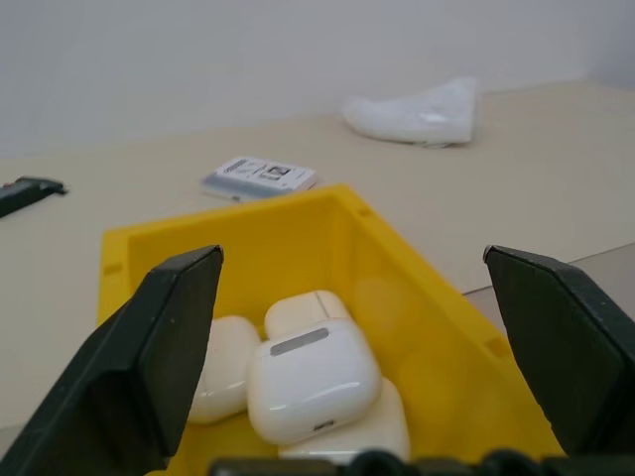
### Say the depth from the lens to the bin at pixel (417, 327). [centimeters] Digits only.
15

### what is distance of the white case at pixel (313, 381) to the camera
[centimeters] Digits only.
15

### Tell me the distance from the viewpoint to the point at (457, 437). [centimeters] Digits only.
13

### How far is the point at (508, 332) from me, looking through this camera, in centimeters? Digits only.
9

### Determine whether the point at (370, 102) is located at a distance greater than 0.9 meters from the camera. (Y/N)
N

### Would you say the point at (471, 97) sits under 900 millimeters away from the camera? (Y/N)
Y

